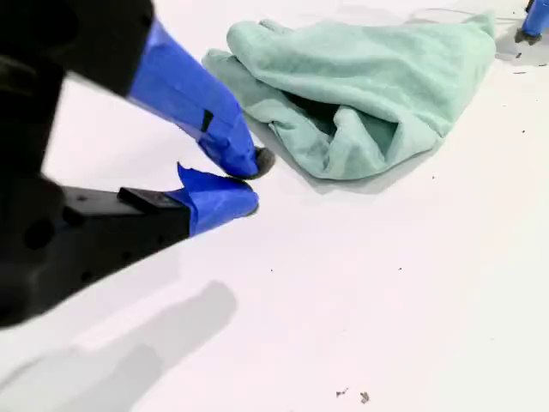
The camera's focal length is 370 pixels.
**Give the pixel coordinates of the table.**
(411, 309)

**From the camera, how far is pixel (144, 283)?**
15.5 cm.

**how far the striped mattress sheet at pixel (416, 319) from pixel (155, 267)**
No striped mattress sheet in view.

